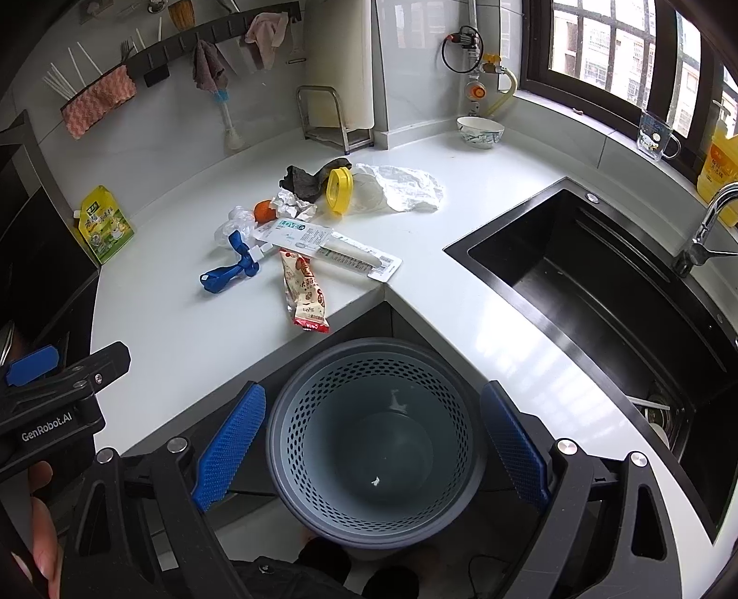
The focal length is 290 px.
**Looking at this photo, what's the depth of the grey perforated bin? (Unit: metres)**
0.517 meters.

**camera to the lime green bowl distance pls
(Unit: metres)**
Not in the image.

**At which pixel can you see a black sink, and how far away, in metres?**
(606, 299), 0.497 meters

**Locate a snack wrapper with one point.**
(304, 292)

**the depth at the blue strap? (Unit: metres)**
0.359 meters.

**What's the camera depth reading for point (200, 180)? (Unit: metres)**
0.610 meters.

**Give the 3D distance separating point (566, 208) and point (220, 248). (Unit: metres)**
0.688 meters.

